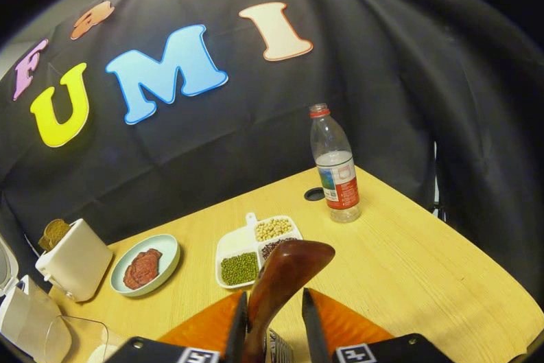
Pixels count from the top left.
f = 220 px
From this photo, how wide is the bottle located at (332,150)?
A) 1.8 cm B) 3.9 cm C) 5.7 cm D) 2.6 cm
C)
